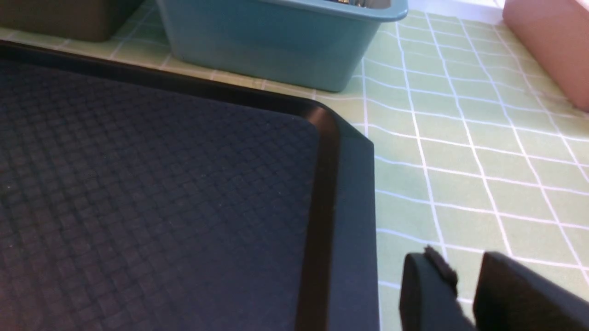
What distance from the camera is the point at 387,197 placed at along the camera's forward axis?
31.6 cm

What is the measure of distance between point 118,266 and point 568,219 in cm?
32.2

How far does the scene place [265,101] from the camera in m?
0.37

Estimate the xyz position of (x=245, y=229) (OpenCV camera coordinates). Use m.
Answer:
(-0.038, 0.037, 0.273)

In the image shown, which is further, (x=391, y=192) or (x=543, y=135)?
(x=543, y=135)

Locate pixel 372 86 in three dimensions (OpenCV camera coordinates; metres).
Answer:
(0.071, -0.088, 0.426)

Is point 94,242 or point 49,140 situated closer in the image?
point 94,242

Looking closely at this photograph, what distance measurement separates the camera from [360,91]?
0.41 metres

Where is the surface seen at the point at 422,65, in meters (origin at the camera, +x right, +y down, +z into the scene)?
(0.135, -0.122, 0.472)

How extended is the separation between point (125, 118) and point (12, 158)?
0.08m

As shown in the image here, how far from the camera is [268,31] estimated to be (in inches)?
14.09

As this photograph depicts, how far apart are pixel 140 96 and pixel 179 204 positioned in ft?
0.42

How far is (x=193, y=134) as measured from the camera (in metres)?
0.33

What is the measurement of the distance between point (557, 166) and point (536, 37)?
225mm

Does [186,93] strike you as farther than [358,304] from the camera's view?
Yes

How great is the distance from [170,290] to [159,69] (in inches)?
9.28

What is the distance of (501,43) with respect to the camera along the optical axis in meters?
0.54

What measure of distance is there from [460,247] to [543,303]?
218 mm

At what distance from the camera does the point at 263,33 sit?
0.36 metres

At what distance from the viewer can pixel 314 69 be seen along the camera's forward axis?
0.39 meters

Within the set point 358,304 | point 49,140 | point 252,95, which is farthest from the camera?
point 252,95

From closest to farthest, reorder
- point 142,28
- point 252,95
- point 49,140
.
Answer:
point 49,140 → point 252,95 → point 142,28

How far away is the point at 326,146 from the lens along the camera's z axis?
329mm
